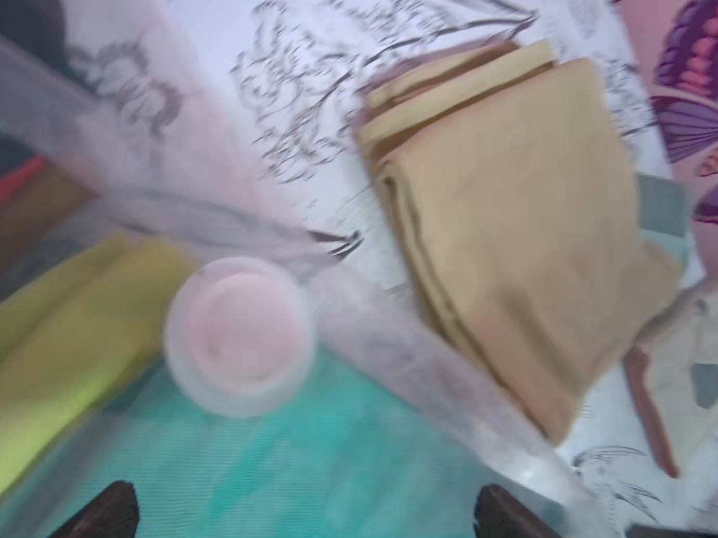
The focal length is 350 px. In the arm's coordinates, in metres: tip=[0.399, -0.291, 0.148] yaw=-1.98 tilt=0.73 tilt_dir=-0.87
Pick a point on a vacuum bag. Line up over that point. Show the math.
Vacuum bag: pixel (204, 177)
Going straight down, the gripper lands at: (230, 429)
Error right in the image ~ -0.022 m
Error up in the image ~ 0.152 m
Image right, in the arm's axes = (cos(yaw), sin(yaw)) = (cos(-1.98), sin(-1.98)) = (-0.398, -0.917)
Image up, in the arm's axes = (-sin(yaw), cos(yaw)) = (0.917, -0.398)
Move = error right * image right + error up * image up = -0.022 * (-0.398, -0.917) + 0.152 * (0.917, -0.398) = (0.148, -0.040) m
Target = tip + move = (0.399, -0.291) + (0.148, -0.040) = (0.547, -0.331) m
Distance to move = sqrt(0.148**2 + (-0.040)**2) = 0.153 m
Already lined up (within 0.02 m)? 0.153 >= 0.02, so no
